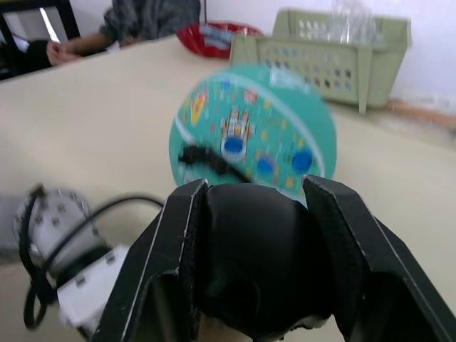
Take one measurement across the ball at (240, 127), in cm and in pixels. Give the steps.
Real size ≈ 15.4 cm
Edges: (174, 119), (336, 140)
Size in the image = √((336 - 174)² + (140 - 119)²) = 163 px
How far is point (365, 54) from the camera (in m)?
0.436
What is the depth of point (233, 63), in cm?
55.9
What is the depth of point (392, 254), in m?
0.058
